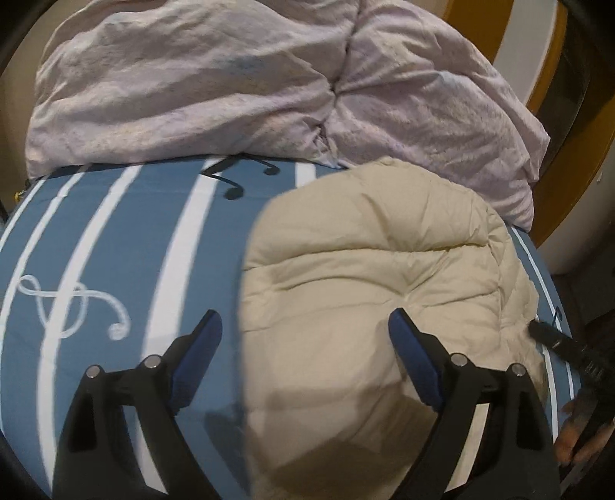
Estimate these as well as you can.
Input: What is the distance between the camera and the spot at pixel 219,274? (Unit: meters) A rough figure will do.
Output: 0.20 meters
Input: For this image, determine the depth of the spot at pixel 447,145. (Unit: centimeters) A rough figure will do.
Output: 30 centimeters
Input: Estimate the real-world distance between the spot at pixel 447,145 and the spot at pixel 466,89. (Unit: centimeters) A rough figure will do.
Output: 11 centimeters
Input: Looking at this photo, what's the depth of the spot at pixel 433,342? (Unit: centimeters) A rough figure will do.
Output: 8 centimeters
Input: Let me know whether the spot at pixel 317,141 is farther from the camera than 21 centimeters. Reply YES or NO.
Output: YES
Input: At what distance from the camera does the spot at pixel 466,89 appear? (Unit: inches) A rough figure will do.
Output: 9 inches
